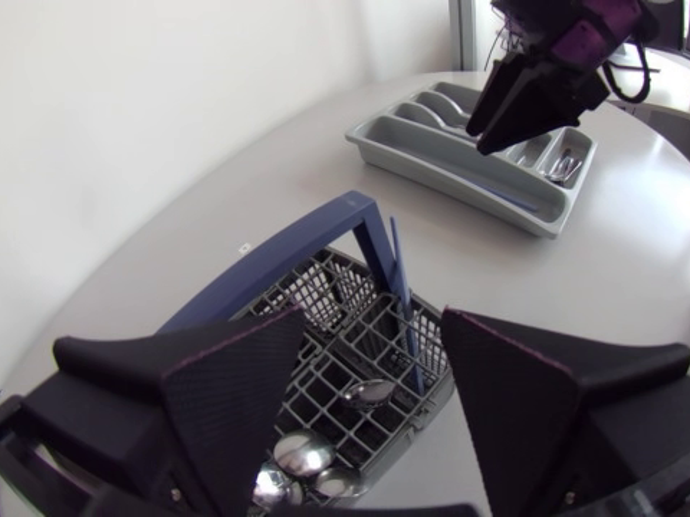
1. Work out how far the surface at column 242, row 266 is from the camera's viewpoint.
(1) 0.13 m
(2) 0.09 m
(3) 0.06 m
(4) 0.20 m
(1)
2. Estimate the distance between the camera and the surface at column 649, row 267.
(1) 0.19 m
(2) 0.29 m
(2)
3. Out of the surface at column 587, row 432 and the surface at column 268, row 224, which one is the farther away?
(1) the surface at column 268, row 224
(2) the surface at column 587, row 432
(1)
